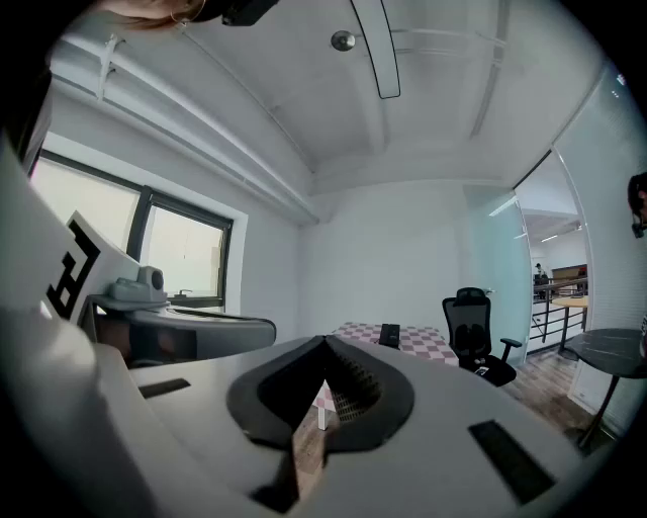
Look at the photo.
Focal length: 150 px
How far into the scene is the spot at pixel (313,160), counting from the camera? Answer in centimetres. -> About 264.3 cm from the camera.
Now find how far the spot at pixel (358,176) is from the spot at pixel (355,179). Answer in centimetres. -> I get 7.5 cm.
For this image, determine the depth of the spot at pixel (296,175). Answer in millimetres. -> That's 2258 mm.
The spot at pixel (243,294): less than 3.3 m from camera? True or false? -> True.
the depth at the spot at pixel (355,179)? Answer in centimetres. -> Somewhere near 226.8 cm.
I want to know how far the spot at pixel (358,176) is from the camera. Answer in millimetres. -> Around 2262 mm.
